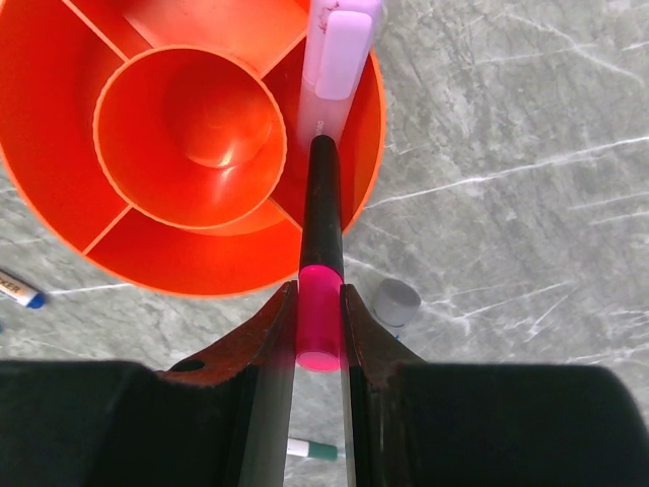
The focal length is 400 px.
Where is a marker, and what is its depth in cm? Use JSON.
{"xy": [341, 24], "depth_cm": 12.6}
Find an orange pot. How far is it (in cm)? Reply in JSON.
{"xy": [149, 111], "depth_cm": 16.3}
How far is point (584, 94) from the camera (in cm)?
26.9
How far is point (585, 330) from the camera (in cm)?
36.1
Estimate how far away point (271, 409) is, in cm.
7.9
